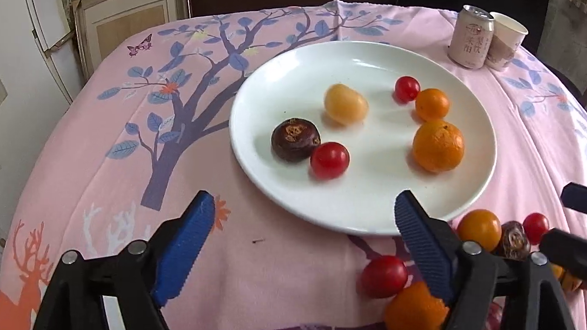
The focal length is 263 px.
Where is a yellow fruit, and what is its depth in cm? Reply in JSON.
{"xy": [345, 103], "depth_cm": 23.6}
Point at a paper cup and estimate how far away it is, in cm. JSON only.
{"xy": [505, 39], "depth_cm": 30.4}
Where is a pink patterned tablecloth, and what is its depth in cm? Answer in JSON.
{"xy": [180, 144], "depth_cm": 24.8}
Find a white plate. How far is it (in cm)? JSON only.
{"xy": [350, 71], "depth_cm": 31.6}
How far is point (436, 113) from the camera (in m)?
0.232
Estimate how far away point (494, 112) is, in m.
0.276
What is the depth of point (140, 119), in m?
0.276
